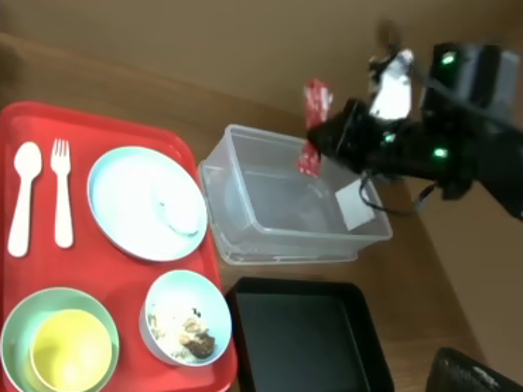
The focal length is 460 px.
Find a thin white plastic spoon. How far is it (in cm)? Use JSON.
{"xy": [27, 163], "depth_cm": 58.2}
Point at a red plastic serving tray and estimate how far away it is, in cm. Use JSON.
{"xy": [89, 268], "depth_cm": 56.6}
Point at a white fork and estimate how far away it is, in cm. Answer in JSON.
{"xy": [61, 145], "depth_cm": 62.5}
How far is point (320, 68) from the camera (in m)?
0.885
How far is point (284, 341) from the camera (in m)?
0.668
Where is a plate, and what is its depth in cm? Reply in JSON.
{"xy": [146, 200], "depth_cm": 66.3}
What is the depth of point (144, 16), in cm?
70.7
